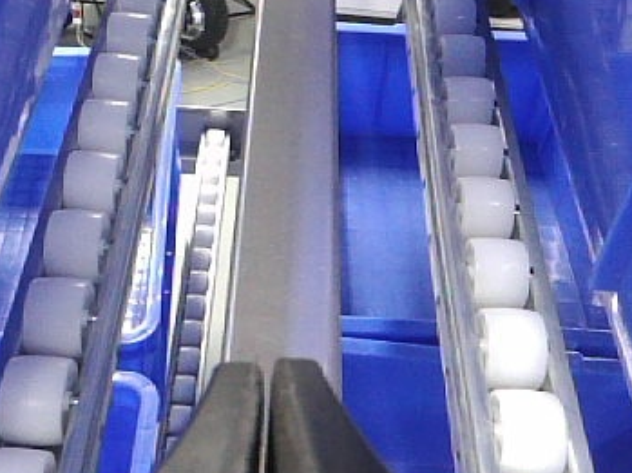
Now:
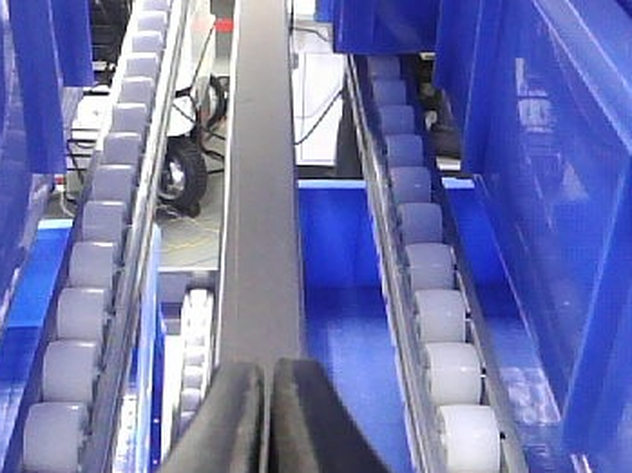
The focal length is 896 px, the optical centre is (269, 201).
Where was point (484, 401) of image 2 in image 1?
[515, 236]
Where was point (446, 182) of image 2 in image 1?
[492, 23]
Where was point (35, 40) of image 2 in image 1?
out of view
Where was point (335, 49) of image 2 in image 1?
out of view
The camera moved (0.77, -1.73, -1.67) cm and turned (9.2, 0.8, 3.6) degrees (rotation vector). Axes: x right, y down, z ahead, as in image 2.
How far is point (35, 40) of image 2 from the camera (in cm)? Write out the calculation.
Match in image 1: out of view, so can't triangulate
Depth by eye ≈ 44.4 cm
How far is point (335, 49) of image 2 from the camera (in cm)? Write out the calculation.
Match in image 1: out of view, so can't triangulate
Depth by eye ≈ 62.3 cm
